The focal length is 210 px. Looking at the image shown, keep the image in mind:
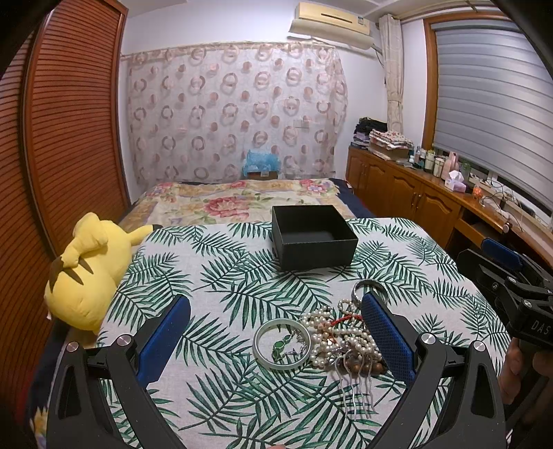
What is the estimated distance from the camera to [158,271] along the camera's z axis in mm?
326

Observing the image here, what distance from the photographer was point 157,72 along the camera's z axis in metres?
1.390

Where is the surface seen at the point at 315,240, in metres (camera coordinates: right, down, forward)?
(0.079, 0.011, 0.424)

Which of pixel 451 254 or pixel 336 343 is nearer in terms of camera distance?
pixel 336 343

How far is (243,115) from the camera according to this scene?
1.848m

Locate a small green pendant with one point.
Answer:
[278, 345]

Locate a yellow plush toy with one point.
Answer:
(83, 269)

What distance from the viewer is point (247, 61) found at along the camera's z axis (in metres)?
1.546

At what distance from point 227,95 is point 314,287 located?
6.773 ft

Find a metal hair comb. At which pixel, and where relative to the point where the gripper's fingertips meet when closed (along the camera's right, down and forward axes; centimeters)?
[352, 384], offset (8.7, 13.6, 5.6)

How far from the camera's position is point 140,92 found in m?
1.452

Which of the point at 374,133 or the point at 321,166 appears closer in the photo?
the point at 374,133

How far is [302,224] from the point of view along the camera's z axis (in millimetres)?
439

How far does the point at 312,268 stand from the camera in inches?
13.85

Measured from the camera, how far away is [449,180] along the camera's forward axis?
1.043 metres

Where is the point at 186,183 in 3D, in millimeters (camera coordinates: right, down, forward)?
(-670, -387, 1462)

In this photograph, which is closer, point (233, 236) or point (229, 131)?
point (233, 236)

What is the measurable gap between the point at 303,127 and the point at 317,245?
6.629 feet

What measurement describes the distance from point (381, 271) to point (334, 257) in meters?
0.097

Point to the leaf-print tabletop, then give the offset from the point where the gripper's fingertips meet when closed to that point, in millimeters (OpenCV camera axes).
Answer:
(225, 276), offset (-82, 33, 200)

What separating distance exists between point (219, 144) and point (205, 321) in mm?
2035
